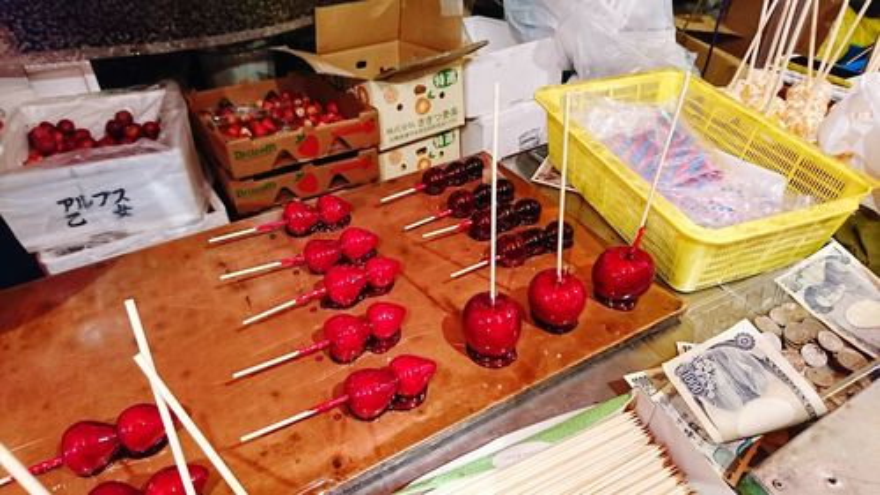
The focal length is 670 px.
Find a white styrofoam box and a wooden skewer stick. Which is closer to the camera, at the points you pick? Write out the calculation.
White styrofoam box: at (127, 242), depth ≈ 95.2 cm
Wooden skewer stick: at (495, 198), depth ≈ 56.7 cm
Comparison: 56.7 < 95.2
Answer: wooden skewer stick
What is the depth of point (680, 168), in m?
0.764
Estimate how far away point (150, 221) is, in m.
0.955
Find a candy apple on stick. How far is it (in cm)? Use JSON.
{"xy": [493, 305], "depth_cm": 60.0}
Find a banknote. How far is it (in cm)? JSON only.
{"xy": [741, 386], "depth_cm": 58.3}
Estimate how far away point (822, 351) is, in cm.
63.5
